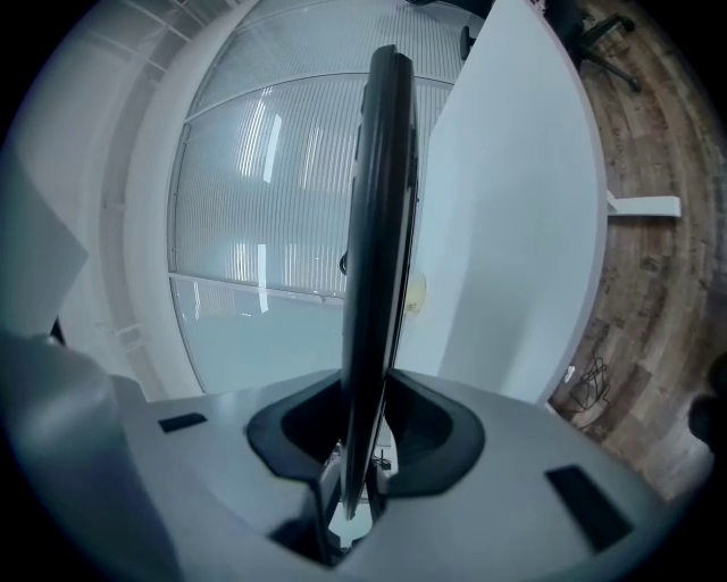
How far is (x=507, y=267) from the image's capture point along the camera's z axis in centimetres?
15.0

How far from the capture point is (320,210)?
0.636 metres

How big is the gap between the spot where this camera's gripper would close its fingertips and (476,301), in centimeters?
18.4

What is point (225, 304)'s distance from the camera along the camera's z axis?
0.782 metres

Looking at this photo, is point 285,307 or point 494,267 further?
point 285,307

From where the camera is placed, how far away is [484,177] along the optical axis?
19.2 centimetres

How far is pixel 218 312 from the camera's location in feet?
2.625

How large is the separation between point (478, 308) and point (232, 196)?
102.4 centimetres

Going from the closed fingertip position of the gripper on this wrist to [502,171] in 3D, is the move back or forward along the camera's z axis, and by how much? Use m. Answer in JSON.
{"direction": "forward", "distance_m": 0.042}

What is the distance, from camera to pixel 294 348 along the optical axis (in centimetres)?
79.7

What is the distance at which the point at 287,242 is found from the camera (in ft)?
2.220

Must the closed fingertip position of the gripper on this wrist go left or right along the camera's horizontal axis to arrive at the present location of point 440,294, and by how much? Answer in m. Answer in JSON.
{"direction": "right", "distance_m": 0.163}

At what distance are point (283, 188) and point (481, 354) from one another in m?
0.827

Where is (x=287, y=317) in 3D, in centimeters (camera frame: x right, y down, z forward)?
(-37.5, 14.3, 75.9)

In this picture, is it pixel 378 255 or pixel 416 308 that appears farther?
pixel 416 308

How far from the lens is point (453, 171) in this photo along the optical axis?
308 mm

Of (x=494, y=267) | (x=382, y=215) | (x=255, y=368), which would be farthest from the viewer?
(x=255, y=368)

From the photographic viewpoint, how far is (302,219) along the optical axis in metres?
0.649

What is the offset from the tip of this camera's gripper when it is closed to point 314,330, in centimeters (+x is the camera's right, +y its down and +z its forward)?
(-24.1, 14.5, 65.6)

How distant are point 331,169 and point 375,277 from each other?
2.339ft

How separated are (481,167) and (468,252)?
0.438ft

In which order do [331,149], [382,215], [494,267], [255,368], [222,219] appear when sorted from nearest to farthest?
[382,215] < [494,267] < [331,149] < [222,219] < [255,368]

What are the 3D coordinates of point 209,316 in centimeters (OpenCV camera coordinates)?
(-96.0, 17.8, 81.8)

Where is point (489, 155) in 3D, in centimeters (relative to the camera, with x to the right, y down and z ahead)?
(16.7, -18.2, 17.2)

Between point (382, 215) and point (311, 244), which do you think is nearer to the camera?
point (382, 215)

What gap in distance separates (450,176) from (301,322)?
775mm

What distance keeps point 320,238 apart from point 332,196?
172mm
